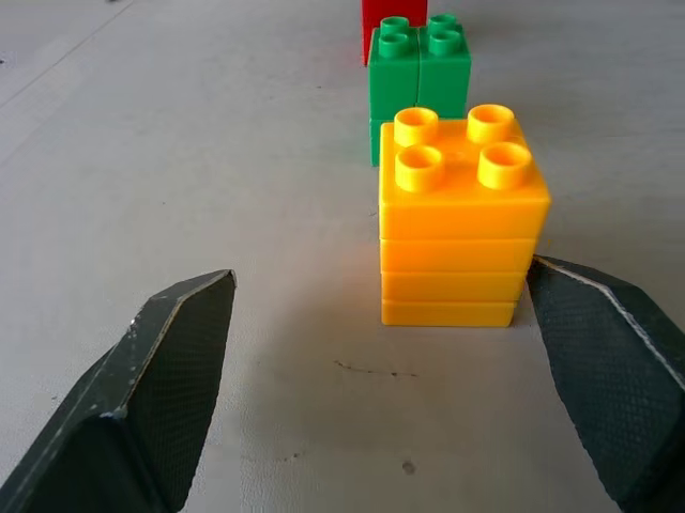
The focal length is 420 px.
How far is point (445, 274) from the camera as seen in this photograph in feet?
0.287

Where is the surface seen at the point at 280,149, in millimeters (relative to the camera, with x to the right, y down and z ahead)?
(-23, -41, 159)

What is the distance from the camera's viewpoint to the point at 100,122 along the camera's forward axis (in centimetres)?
18.5

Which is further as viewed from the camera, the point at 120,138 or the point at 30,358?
the point at 120,138

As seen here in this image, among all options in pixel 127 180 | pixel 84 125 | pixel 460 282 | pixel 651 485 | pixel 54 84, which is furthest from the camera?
pixel 54 84

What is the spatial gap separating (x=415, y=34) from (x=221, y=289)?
10.9cm

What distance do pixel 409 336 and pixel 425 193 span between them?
0.040 metres

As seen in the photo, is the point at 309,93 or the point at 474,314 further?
the point at 309,93

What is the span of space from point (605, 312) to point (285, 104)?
0.502 feet

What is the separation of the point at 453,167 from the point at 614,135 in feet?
0.335

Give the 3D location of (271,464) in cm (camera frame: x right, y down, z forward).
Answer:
(-1.4, 4.1, 8.3)

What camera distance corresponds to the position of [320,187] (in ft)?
0.464

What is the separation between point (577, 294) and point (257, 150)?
0.396ft

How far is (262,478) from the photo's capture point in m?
0.081

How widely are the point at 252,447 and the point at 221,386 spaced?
0.017 meters

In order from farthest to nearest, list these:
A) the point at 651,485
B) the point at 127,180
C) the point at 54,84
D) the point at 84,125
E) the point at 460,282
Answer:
1. the point at 54,84
2. the point at 84,125
3. the point at 127,180
4. the point at 460,282
5. the point at 651,485

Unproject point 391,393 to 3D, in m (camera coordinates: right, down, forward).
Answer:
(0.011, 0.030, 0.093)

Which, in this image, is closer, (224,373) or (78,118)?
(224,373)

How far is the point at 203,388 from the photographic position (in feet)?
0.257

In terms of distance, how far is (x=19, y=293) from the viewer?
4.61 inches

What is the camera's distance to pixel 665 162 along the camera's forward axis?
0.134 metres

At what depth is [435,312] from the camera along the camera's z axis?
0.100 metres

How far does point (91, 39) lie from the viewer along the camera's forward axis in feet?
0.870
